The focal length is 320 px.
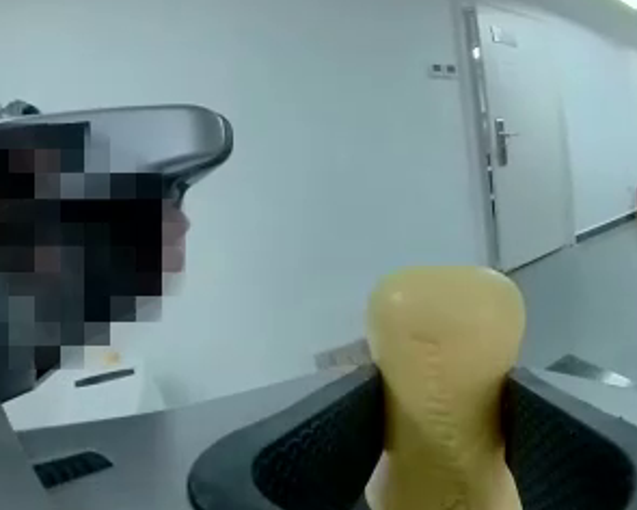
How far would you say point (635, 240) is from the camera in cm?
191.3

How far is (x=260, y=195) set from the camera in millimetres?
1720

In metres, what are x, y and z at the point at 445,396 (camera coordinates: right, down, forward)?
(0.034, 0.042, 0.086)

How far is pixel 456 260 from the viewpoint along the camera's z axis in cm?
203.5

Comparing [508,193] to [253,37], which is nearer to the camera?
[253,37]

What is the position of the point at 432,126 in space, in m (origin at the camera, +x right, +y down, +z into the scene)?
(0.669, -0.796, 1.823)

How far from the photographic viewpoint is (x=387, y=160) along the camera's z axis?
1815 mm

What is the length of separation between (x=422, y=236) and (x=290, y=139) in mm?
964

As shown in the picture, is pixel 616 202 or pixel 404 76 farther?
pixel 616 202

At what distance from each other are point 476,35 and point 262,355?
2.40m

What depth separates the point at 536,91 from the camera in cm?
187.2

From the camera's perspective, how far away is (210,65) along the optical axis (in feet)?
5.09

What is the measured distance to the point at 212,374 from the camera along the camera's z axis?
1.84 meters

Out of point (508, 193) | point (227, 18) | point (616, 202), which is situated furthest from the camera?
point (616, 202)

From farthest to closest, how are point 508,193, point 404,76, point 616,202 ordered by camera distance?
1. point 616,202
2. point 508,193
3. point 404,76

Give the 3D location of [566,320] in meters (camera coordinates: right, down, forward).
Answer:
(1.250, 0.395, 1.367)

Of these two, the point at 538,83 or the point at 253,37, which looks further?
the point at 538,83

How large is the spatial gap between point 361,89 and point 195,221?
1117 mm

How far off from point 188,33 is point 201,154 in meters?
1.82

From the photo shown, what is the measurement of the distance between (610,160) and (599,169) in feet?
0.74

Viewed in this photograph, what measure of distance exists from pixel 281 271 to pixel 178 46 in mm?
1257

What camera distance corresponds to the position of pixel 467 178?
6.354 feet

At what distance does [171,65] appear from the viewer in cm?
151.8
